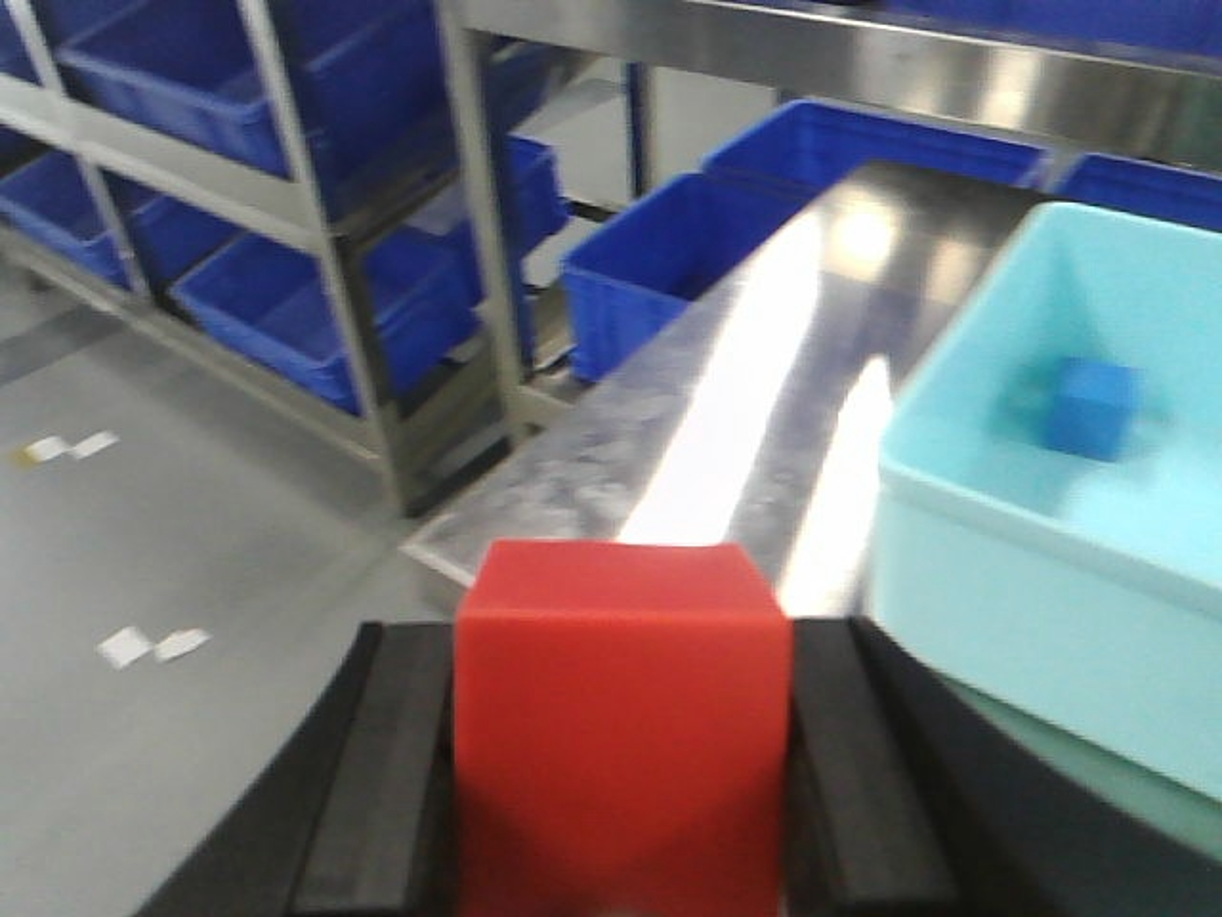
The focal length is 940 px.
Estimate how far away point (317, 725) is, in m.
0.091
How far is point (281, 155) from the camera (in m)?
1.220
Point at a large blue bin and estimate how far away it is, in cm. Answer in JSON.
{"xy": [808, 144], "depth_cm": 155.2}
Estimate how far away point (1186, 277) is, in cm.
44.3
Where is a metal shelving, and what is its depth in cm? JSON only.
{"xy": [1121, 100], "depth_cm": 63.1}
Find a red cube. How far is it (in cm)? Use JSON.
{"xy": [625, 669], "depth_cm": 9.2}
